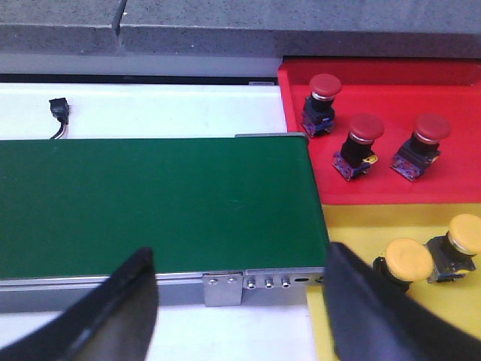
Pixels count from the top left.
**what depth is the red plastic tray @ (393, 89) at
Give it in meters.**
0.554

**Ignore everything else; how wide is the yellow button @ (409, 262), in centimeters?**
3.7

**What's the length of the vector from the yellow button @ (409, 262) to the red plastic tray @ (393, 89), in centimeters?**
33.4

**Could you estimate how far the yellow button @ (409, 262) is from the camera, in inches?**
11.7

